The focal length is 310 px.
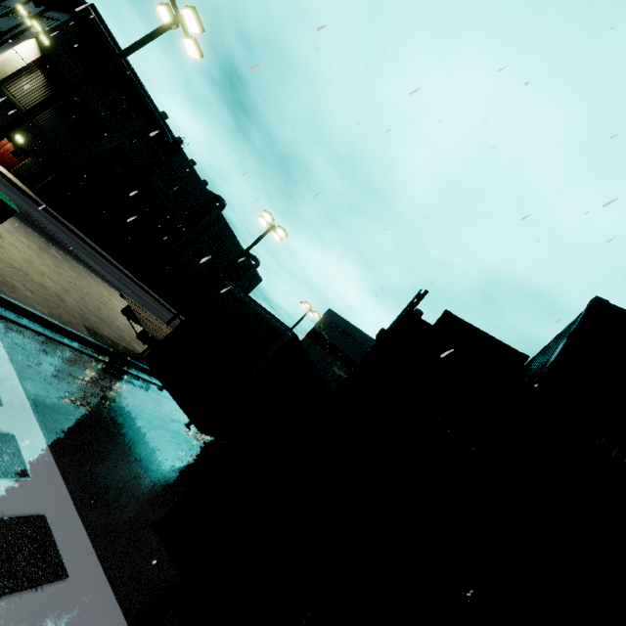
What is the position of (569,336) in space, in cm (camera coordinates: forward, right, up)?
(569, 467, -44)

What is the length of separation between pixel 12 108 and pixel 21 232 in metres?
22.8

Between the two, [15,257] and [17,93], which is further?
[17,93]

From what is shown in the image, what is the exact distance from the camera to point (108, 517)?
4.53 meters

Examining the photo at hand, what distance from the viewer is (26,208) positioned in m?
21.2

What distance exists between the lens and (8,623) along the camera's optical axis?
8.82 ft

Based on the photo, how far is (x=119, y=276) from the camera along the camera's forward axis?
31.1 metres

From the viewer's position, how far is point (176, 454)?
26.2 feet

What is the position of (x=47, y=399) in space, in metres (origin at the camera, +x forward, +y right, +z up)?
(5.71, -4.85, -1.58)

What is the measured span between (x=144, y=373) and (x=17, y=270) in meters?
4.73

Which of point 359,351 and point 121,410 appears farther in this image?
point 359,351

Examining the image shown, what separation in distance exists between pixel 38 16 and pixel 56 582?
4670 cm

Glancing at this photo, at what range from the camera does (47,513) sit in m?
3.83

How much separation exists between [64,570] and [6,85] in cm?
3762

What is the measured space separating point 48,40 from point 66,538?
37.0 metres

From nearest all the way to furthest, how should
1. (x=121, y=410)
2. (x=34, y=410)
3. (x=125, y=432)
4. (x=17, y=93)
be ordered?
(x=34, y=410)
(x=125, y=432)
(x=121, y=410)
(x=17, y=93)

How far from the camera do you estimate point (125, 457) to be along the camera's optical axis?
20.1 ft

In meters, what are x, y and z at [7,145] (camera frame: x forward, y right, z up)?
(27.16, -26.52, 14.55)

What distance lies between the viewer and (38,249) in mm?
13070

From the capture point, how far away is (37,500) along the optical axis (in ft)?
12.7

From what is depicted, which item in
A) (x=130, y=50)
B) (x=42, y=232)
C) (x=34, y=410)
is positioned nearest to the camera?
(x=34, y=410)

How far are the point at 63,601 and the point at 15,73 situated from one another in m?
38.1
